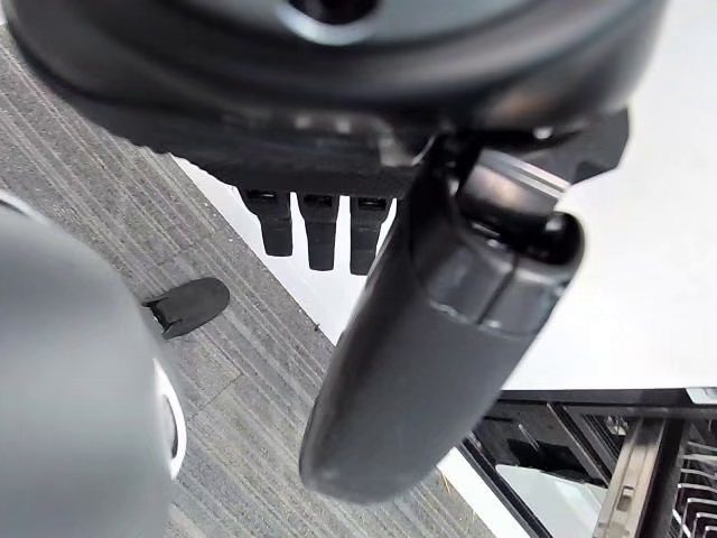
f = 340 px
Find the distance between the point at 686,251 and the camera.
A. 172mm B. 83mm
A
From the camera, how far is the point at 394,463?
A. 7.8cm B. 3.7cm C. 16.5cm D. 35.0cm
A
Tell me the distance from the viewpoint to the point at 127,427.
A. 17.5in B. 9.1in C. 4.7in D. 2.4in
C
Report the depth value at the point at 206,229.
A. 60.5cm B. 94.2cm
A
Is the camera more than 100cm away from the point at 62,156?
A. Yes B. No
B
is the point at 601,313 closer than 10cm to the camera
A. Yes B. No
B
